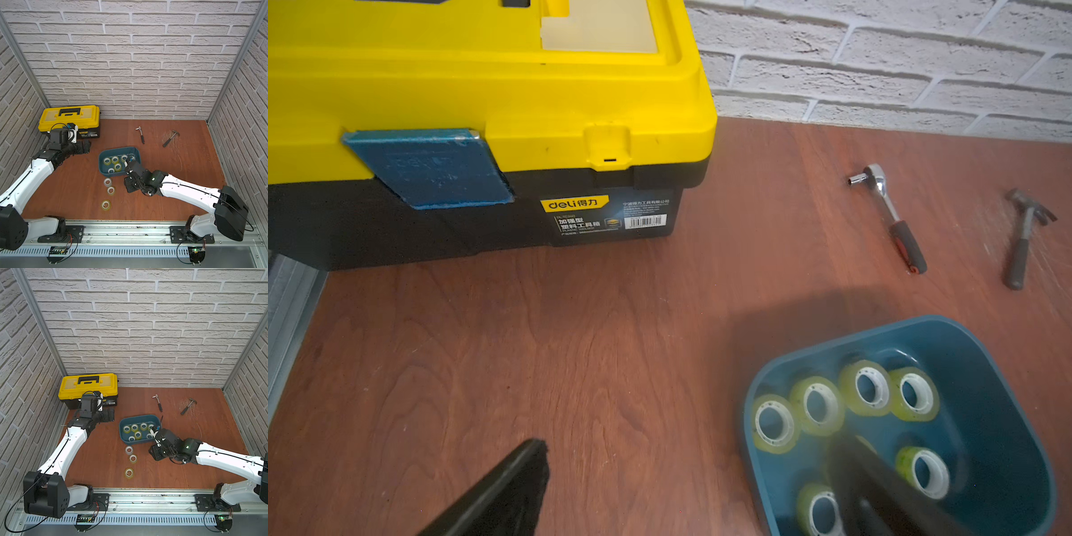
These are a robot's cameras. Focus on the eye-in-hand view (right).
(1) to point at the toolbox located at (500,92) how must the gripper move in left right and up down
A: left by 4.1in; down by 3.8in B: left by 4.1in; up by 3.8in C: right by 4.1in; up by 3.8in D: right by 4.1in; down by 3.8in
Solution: B
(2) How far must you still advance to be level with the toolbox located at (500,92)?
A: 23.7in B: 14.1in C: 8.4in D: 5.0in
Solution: D
